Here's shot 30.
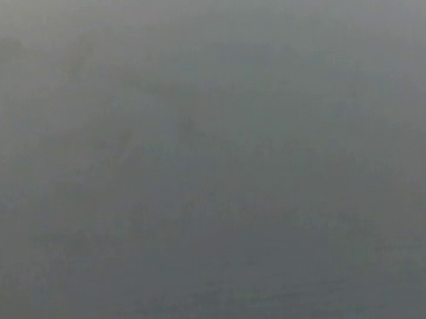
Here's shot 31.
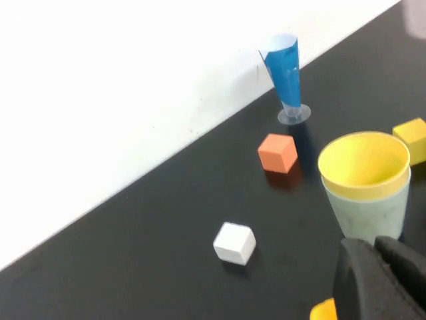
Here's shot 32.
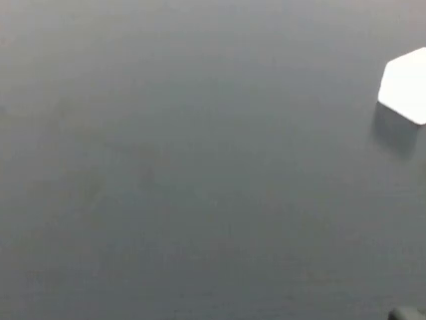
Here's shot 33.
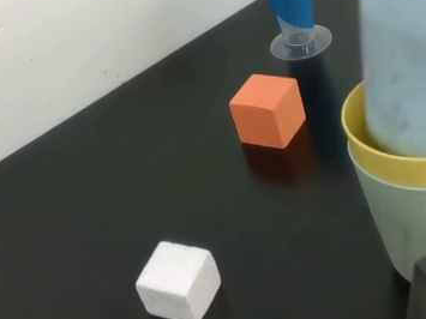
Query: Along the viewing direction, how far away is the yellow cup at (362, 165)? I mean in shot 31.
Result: 40.0 cm, roughly.
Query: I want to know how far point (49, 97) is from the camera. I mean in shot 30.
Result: Approximately 32.1 cm.
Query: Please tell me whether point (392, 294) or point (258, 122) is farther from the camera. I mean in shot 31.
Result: That would be point (258, 122).
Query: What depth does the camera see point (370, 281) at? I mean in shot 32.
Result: Approximately 24.9 cm.
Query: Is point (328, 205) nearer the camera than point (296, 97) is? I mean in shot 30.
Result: yes
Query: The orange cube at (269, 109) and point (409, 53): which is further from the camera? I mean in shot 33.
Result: It would be the orange cube at (269, 109).
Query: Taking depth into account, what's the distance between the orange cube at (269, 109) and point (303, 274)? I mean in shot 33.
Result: Close to 11.9 cm.
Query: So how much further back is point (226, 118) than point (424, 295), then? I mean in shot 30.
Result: Something like 7.5 cm.
